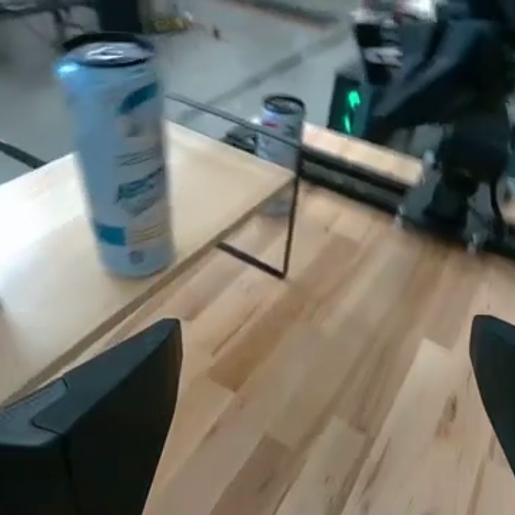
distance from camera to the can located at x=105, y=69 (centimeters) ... 25.0
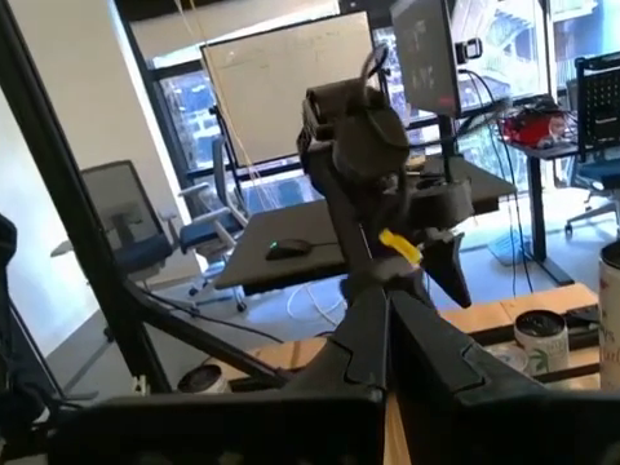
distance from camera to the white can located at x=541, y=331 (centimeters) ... 47.2
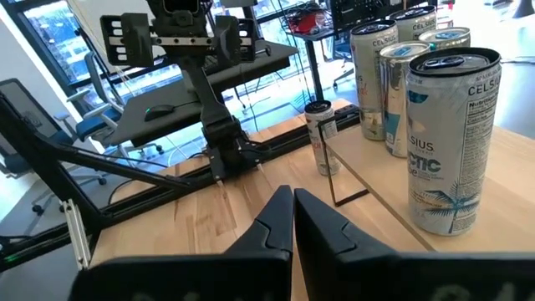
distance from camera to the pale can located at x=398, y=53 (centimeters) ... 29.8
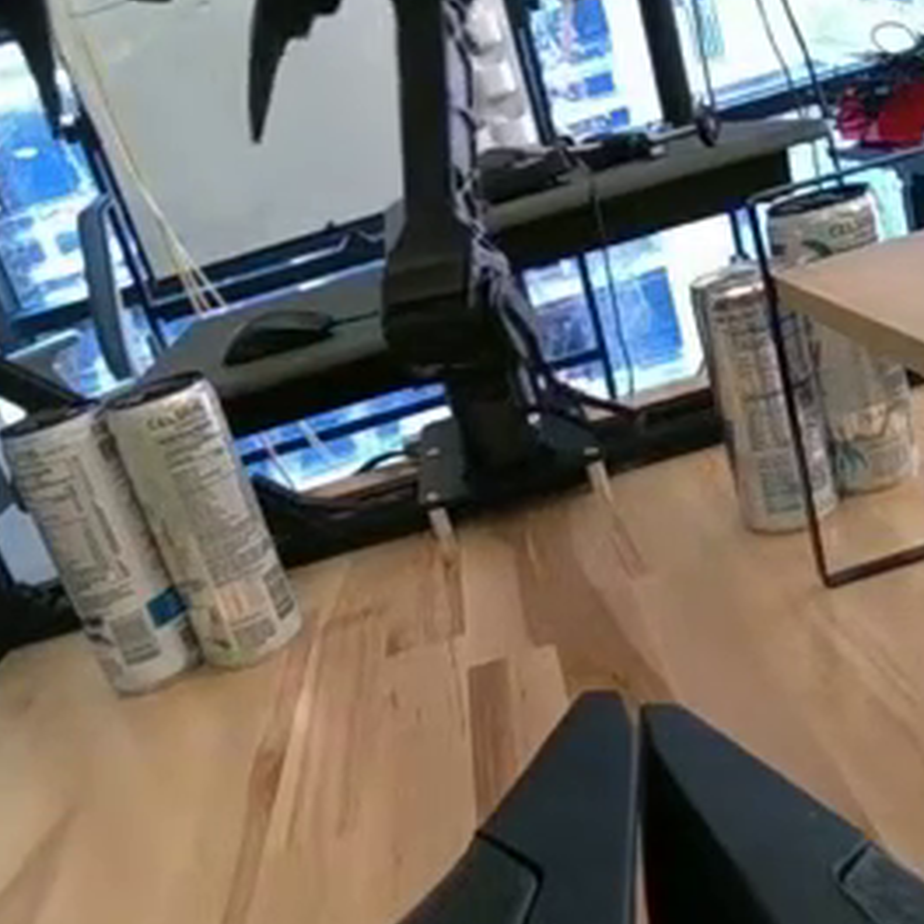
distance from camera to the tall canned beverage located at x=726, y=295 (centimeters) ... 56.4
